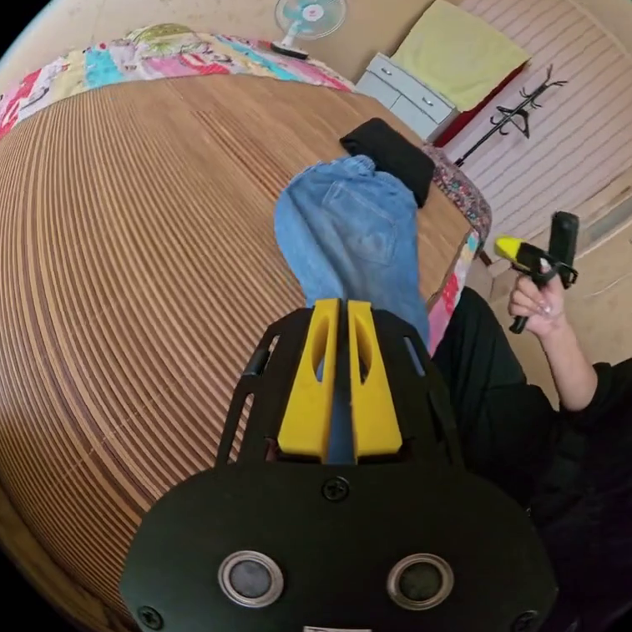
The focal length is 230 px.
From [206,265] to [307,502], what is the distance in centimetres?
21.9

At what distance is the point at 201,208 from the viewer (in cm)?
23.8

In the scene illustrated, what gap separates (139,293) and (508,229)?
2870 millimetres

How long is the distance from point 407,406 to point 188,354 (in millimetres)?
177

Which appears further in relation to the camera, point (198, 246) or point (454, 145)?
point (454, 145)

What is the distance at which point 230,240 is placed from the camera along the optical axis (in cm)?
24.0

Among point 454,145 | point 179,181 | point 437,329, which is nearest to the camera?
point 179,181

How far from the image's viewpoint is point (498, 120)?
1201mm

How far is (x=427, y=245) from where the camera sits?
429 mm

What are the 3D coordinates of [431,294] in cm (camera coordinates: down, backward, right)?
(-3.6, -35.8, 19.1)

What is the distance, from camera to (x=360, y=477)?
4.9 cm

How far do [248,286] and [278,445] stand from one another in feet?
0.606

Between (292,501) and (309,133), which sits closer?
(292,501)

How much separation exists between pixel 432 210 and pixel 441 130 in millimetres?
1788

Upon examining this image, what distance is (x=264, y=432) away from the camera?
67 mm

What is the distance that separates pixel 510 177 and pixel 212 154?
2.587 m

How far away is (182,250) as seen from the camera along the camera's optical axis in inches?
8.25

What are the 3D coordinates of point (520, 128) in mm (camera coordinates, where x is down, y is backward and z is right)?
(-1597, -1074, 1681)

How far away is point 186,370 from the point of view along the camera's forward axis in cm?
17.6

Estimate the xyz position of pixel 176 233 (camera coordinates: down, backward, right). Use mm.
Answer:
(-83, -213, -147)

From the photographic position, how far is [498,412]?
0.341 meters

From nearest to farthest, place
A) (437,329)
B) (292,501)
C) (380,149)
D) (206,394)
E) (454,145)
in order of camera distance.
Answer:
(292,501)
(206,394)
(437,329)
(380,149)
(454,145)

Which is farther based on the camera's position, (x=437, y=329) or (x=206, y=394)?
(x=437, y=329)
